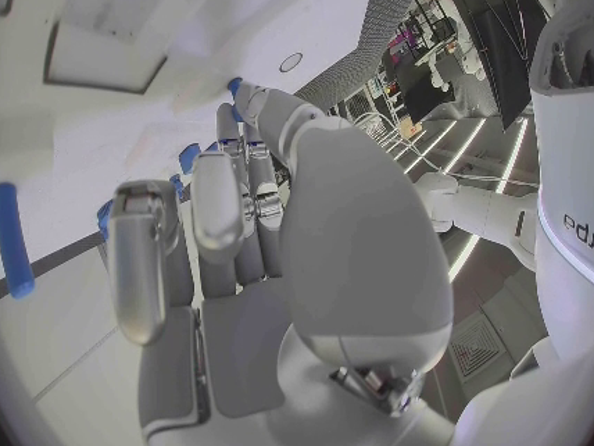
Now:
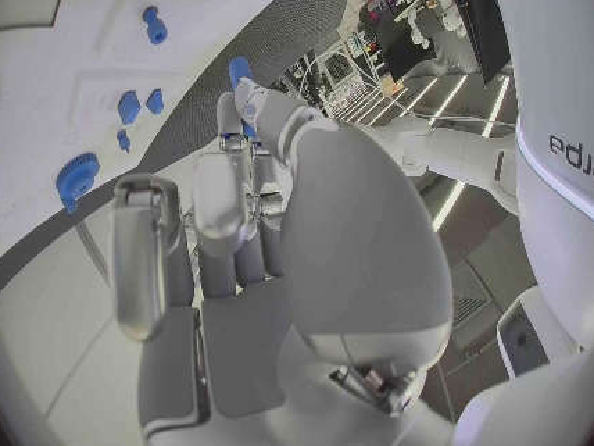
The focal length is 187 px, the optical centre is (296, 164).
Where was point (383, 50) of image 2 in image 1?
[403, 92]
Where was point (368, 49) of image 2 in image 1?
[388, 90]
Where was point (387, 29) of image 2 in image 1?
[408, 72]
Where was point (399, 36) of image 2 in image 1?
[419, 79]
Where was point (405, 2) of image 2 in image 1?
[426, 45]
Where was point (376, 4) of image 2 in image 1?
[398, 48]
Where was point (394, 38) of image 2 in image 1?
[414, 81]
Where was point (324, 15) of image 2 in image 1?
[361, 73]
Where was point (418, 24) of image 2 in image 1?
[438, 67]
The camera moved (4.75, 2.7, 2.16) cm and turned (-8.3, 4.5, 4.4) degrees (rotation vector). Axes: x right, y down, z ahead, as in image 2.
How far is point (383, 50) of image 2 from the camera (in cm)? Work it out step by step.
In image 1: (403, 92)
Lens distortion: too large to triangulate
Estimated depth ≈ 240.1 cm
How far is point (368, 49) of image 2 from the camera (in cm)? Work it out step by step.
In image 1: (388, 90)
Lens distortion: too large to triangulate
Estimated depth ≈ 309.8 cm
